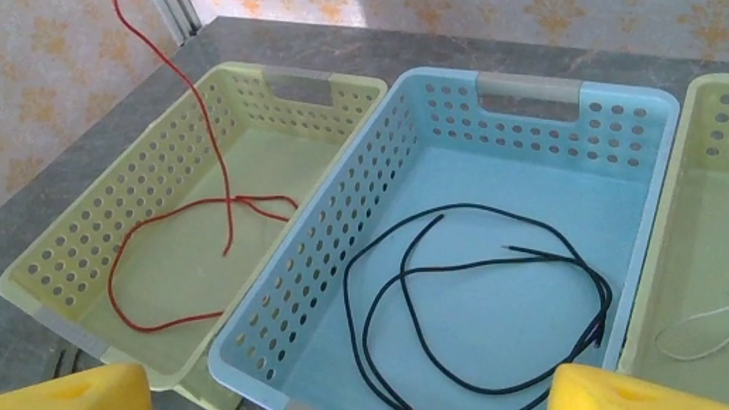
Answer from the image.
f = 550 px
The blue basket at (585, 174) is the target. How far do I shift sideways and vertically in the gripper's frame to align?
It's 0.191 m right and 0.115 m down in the gripper's frame.

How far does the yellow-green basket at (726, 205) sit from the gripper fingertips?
Close to 0.404 m.

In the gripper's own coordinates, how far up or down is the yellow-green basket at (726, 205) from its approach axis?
Go 0.113 m down.

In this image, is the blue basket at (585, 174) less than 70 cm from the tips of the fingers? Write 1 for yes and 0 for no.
1

